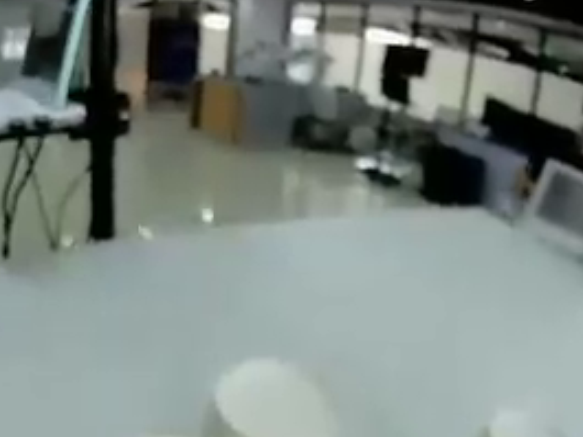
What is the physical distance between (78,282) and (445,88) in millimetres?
5425

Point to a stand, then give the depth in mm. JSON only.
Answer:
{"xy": [104, 154], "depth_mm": 603}

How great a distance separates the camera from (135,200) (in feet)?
10.414

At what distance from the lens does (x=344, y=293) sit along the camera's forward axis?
48.0cm

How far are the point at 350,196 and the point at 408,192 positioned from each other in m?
0.825

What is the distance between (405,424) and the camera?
302mm

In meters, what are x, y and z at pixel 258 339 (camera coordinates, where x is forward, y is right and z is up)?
(0.369, -0.026, -0.097)

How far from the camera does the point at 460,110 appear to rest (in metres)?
5.102

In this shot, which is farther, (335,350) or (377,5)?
(377,5)

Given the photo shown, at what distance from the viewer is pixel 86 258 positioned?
45.5 centimetres

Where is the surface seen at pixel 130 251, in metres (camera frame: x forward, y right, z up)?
(0.486, -0.173, -0.034)

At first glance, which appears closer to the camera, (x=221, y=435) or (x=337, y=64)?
(x=221, y=435)

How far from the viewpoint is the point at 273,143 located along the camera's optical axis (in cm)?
512.9

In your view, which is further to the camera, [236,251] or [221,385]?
[236,251]

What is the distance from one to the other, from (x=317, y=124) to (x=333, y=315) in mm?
4841

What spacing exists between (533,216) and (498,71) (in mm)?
3639

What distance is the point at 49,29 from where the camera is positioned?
472 millimetres

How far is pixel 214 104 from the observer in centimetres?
503.9
